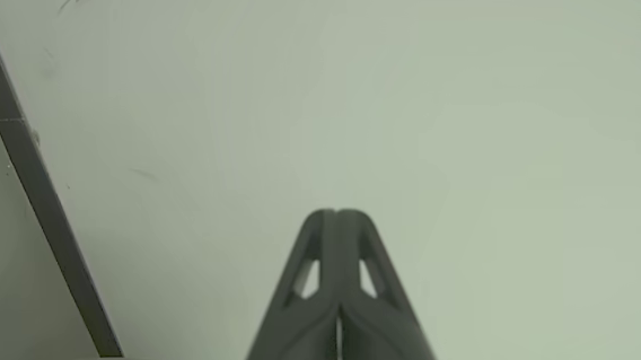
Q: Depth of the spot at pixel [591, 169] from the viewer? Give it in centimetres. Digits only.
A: 57.5
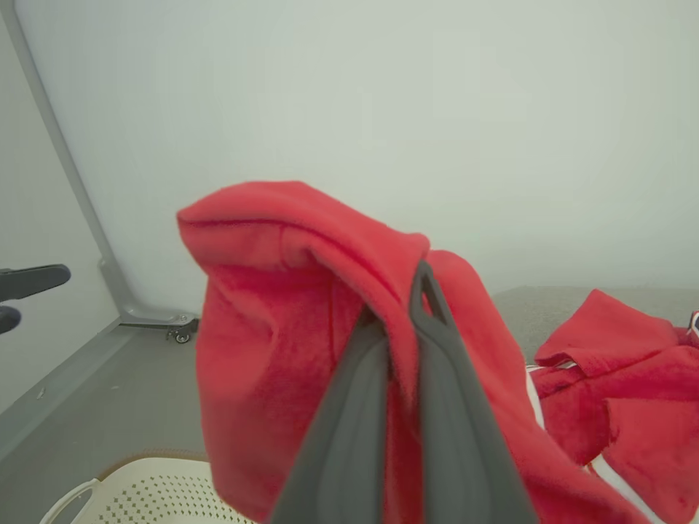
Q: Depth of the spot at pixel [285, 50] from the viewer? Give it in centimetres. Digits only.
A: 71.2
